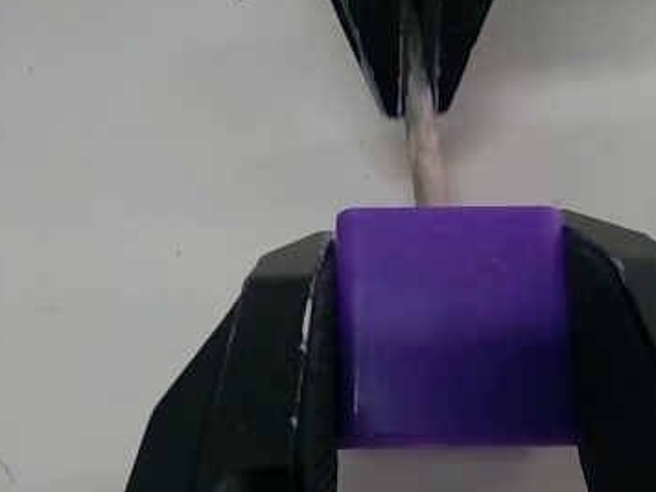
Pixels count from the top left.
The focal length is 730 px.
The purple block is roughly 26 mm across.
